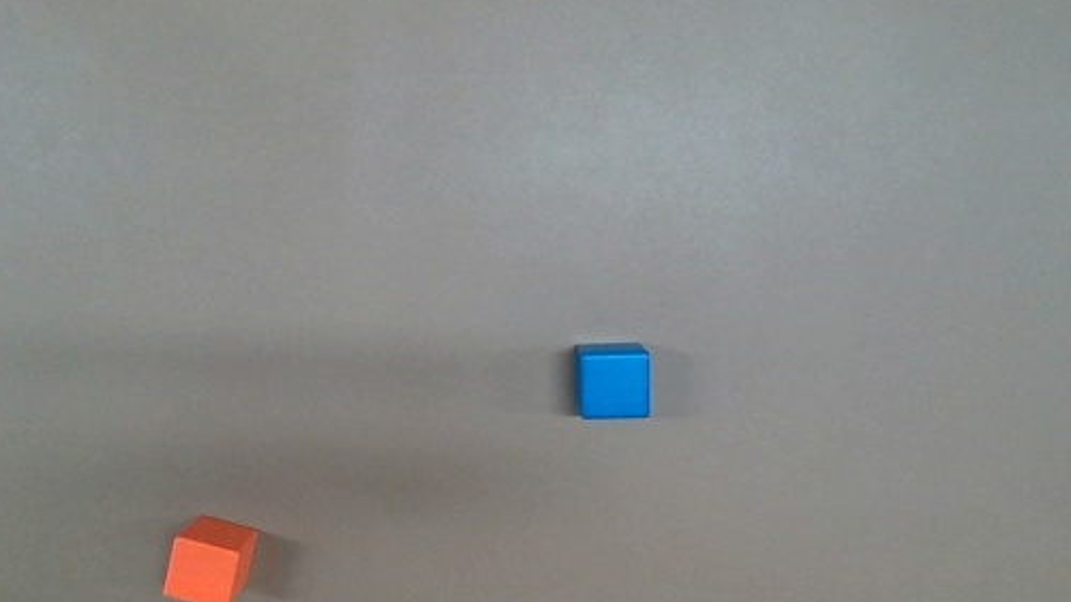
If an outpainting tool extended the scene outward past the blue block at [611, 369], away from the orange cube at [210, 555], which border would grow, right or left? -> right
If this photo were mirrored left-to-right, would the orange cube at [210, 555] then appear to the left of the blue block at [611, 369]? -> no
